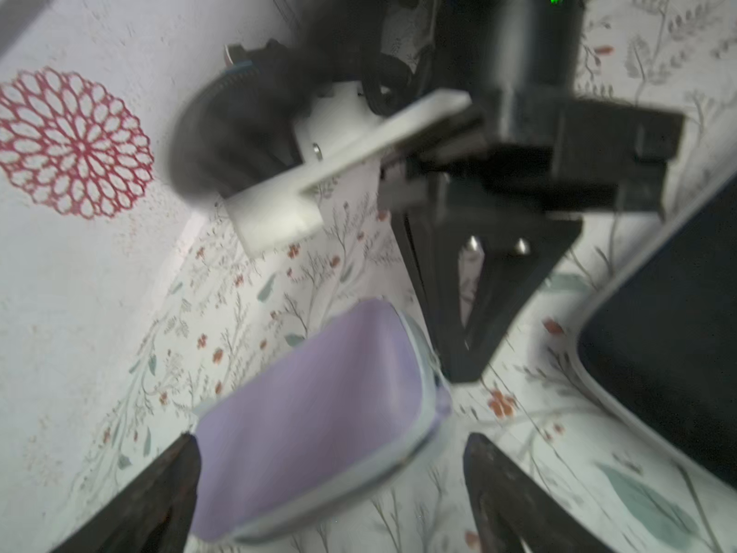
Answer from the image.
additional distance pixel x=141, y=70 beyond pixel x=91, y=467 = 67 mm
additional distance pixel x=99, y=203 beyond pixel x=427, y=379 = 236 mm
pixel x=606, y=467 depth value = 138 mm
measured depth of pixel x=528, y=277 = 124 mm
depth to pixel x=655, y=529 = 126 mm
